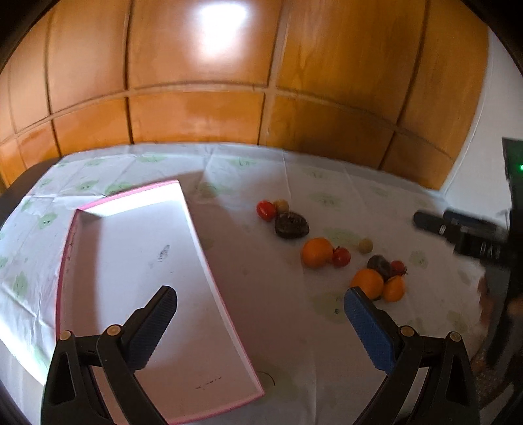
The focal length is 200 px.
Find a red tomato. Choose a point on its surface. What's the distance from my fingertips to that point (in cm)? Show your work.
Where the fingertips would meet: pixel (259, 280), depth ≈ 13.1 cm
Red tomato: pixel (265, 210), depth ≈ 28.9 cm
Forward = object depth - fingertip depth = 28.9 - 13.1 = 15.8 cm
Right of the fingertips ≈ 0.9 cm
Down from the fingertips ≈ -6.0 cm
Total distance = sqrt(forward^2 + right^2 + down^2) = sqrt(15.8^2 + 0.9^2 + (-6.0)^2) = 16.9 cm
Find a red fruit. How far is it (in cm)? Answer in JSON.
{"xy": [340, 256], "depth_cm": 24.8}
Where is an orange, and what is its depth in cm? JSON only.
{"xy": [367, 279], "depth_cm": 20.8}
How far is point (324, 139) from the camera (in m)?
0.485
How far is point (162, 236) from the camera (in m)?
0.242
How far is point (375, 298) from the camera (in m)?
0.202
